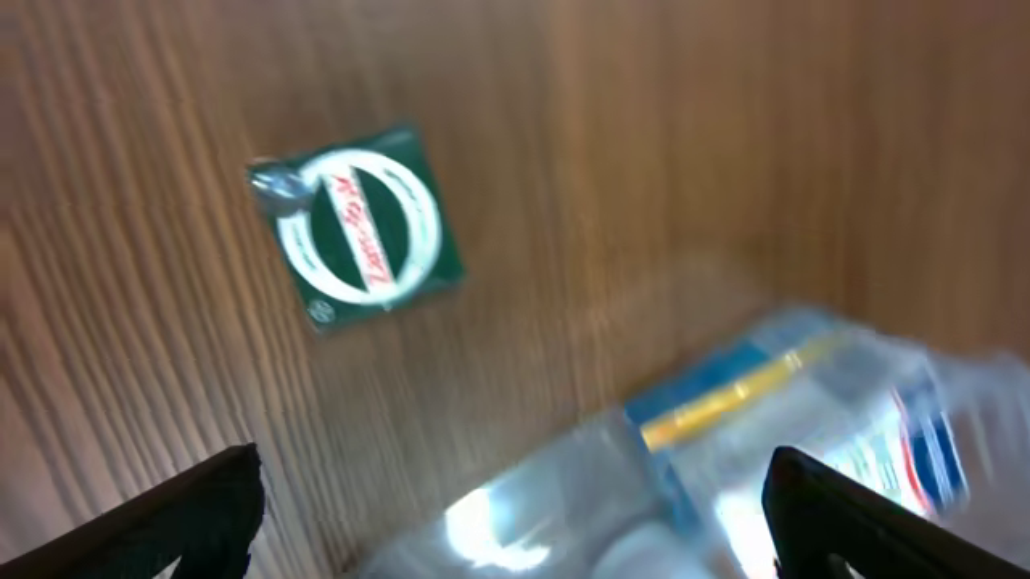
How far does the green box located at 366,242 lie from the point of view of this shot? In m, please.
0.191 m

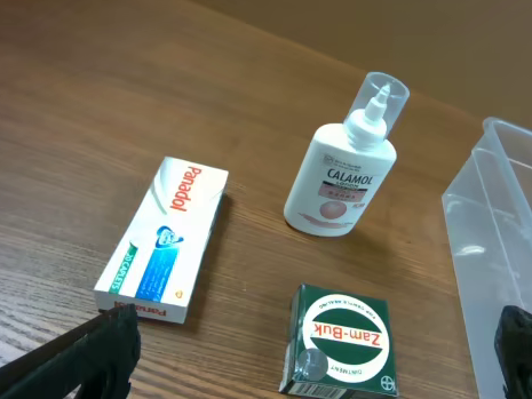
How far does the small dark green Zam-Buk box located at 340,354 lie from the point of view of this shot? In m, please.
0.218 m

